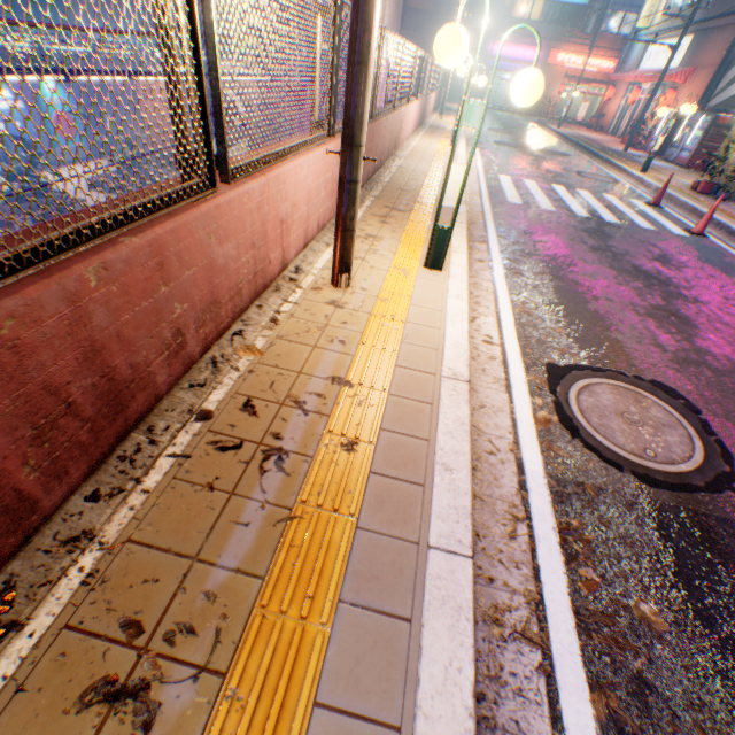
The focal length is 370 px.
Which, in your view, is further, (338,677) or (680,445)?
(680,445)

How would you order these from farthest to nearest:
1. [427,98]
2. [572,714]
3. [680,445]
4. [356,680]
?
1. [427,98]
2. [680,445]
3. [572,714]
4. [356,680]

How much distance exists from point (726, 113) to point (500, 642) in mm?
23993

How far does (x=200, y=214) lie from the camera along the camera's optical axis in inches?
88.6

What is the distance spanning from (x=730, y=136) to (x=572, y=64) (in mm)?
28892

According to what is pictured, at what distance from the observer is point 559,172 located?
12.8 meters

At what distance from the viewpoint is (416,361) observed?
9.91ft

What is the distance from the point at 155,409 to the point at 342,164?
241 centimetres

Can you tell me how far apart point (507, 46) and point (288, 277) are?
1846 inches

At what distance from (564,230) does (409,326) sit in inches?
227

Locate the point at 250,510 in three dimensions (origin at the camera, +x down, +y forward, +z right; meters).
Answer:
(0.73, 1.87, -0.59)

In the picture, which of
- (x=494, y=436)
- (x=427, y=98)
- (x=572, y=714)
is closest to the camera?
(x=572, y=714)

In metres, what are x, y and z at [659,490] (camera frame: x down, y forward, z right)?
(0.87, 2.58, 2.05)

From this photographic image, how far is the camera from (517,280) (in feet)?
16.7

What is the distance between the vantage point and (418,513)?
77.9 inches

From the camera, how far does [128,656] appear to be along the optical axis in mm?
1381

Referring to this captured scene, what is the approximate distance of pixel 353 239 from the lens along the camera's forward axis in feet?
11.6

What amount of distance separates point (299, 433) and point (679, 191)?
49.7ft

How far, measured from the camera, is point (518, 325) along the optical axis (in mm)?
4125

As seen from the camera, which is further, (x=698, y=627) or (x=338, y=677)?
(x=698, y=627)

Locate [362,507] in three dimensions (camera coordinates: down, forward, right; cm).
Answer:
(75, 197, -3)

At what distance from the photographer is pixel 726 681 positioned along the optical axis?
1.75m
